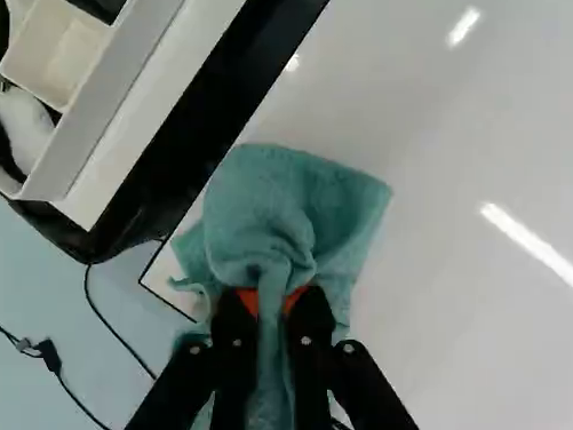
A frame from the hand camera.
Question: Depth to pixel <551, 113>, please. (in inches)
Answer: 8.5

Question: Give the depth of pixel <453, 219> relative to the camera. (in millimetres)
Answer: 214

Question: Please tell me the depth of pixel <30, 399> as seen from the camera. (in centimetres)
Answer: 92.4

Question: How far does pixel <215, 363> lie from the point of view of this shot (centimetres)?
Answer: 11.5

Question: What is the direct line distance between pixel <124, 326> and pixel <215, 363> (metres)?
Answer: 1.079

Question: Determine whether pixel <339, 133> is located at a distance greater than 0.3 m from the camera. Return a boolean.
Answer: false

